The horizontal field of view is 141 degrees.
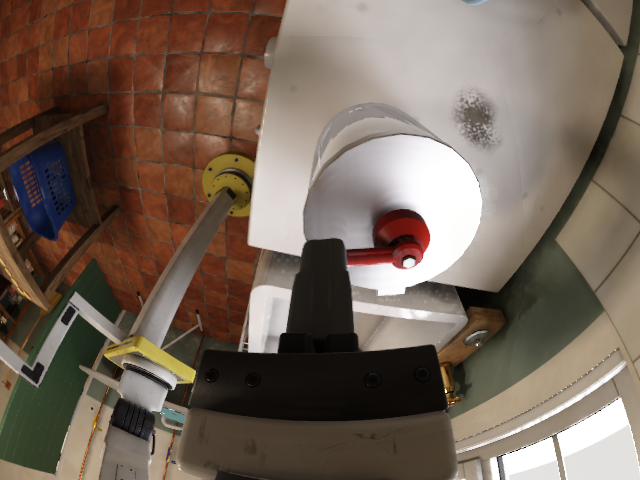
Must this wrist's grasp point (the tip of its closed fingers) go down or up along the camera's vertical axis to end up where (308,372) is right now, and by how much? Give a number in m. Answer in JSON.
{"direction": "down", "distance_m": 0.029}

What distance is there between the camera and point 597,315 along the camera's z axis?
0.245 metres

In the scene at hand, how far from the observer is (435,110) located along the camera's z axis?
0.922ft

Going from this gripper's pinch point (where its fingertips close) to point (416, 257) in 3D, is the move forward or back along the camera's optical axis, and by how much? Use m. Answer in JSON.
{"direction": "forward", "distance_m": 0.040}

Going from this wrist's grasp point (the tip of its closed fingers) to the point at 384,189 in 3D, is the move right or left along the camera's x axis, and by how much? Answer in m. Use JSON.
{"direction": "right", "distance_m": 0.044}

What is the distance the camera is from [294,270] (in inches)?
18.08

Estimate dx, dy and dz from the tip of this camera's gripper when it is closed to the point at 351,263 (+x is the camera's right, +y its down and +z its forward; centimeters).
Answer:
(1.9, 1.0, 4.5)

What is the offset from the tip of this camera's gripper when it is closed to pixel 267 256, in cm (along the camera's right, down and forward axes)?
(-10.1, 2.5, 35.3)

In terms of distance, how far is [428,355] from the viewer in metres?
0.061

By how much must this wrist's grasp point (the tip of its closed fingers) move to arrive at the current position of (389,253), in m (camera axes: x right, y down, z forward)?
(0.045, 0.003, 0.042)

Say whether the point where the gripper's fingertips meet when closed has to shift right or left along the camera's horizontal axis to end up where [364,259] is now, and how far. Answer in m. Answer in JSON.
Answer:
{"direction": "right", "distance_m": 0.027}

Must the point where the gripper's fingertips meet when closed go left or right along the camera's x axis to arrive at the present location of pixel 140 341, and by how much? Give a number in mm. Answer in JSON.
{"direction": "left", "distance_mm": 356}

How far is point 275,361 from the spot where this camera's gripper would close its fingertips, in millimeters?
72

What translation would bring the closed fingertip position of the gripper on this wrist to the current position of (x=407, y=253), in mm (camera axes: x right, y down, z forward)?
(56, 3, 38)

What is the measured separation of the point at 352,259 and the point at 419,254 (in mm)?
46

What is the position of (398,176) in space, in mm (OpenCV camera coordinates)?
(55, -45, 174)

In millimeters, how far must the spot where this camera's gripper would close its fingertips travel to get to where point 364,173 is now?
74

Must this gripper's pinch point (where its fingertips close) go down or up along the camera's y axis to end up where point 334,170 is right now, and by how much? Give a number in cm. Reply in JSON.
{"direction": "up", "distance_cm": 5.4}
